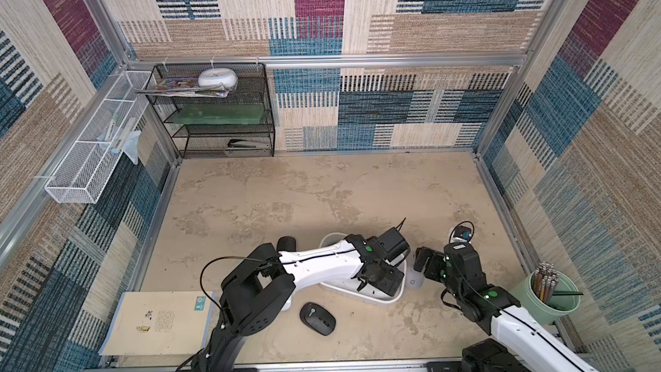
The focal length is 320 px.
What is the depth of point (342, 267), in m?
0.590
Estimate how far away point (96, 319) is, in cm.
82.2
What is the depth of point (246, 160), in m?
1.211
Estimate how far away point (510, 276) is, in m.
0.918
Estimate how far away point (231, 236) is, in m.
1.010
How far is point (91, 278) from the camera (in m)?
0.806
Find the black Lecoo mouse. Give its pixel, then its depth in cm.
(314, 316), 82.8 cm
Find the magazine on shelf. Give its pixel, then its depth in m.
(183, 86), 0.935 m
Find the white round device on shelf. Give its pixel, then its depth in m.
(225, 79), 0.899 m
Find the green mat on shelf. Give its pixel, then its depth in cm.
(198, 114), 99.8 cm
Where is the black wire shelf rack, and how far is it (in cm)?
(205, 111), 99.8 cm
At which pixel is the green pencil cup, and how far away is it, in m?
(535, 287), 0.749 m
